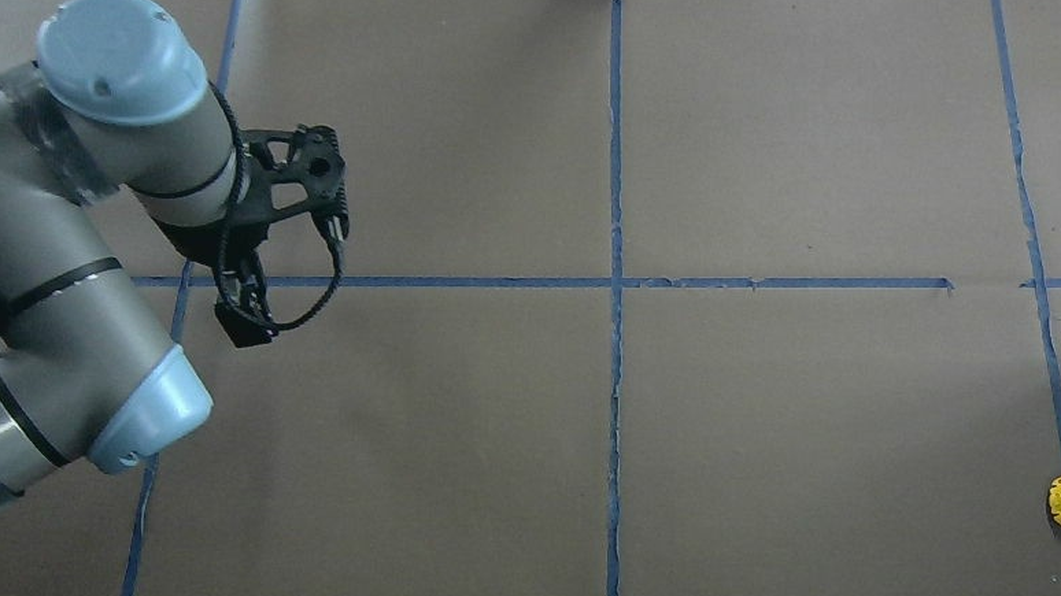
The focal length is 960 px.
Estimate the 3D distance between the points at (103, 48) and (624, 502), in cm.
49.9
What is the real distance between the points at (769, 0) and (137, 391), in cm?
76.5
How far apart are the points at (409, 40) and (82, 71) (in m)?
0.527
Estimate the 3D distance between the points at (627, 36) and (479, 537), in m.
0.541
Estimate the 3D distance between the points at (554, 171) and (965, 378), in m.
0.436
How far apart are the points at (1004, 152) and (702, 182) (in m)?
0.302
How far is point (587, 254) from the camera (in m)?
0.907
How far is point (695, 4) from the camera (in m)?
1.021
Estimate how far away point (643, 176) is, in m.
0.939
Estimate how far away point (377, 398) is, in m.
0.858
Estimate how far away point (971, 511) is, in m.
0.824
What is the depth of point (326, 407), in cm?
85.4
